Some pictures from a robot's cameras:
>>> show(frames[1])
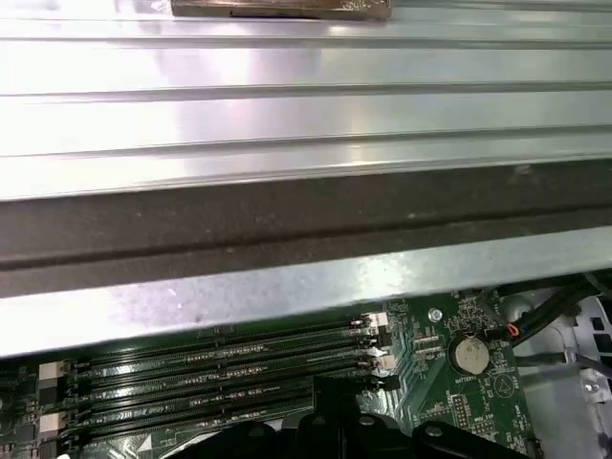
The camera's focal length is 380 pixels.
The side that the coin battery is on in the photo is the right.
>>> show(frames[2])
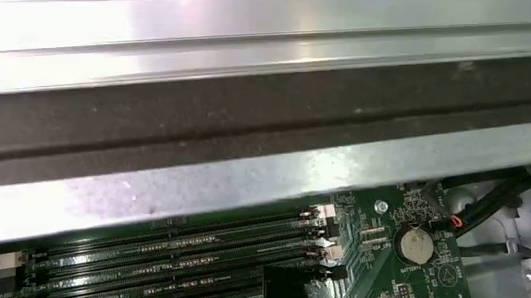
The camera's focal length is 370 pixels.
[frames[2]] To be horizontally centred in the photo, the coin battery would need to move left.
